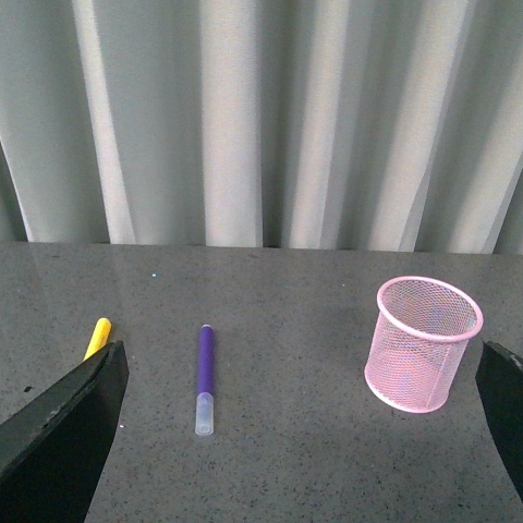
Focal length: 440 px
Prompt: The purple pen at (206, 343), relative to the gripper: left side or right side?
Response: left

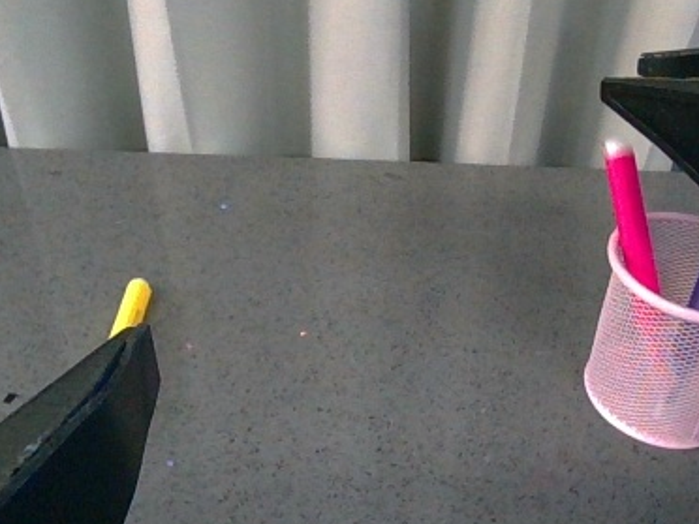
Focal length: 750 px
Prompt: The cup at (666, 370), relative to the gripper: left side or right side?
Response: right

